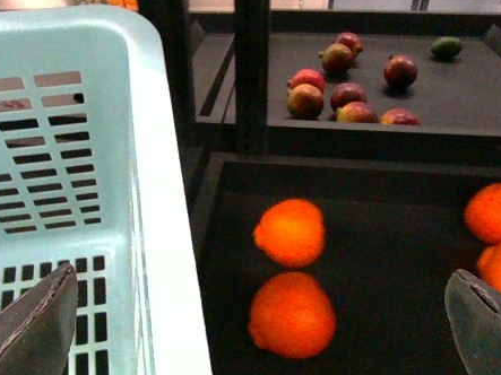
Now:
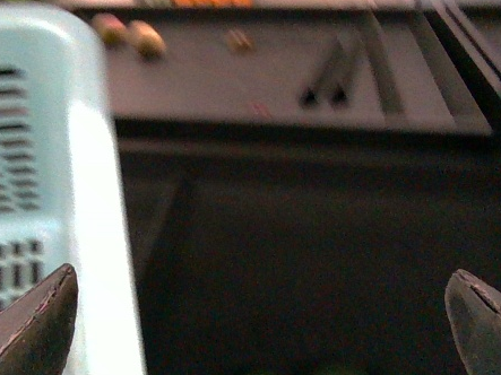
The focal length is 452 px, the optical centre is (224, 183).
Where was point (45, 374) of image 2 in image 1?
on the gripper
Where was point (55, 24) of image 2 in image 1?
moved
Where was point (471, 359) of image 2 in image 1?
on the gripper
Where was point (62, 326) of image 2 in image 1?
on the gripper
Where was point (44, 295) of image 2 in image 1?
on the gripper
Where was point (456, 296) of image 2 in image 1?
on the gripper
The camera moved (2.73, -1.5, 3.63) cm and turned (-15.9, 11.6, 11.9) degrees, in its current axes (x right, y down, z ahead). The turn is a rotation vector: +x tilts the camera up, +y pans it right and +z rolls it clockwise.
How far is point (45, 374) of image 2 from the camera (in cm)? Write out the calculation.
Same point in image 1: it moves with the camera, so can't triangulate
Depth by eye ≈ 8.5 cm
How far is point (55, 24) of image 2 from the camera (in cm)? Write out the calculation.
Same point in image 1: it moved, so can't triangulate
Depth by eye ≈ 24.6 cm
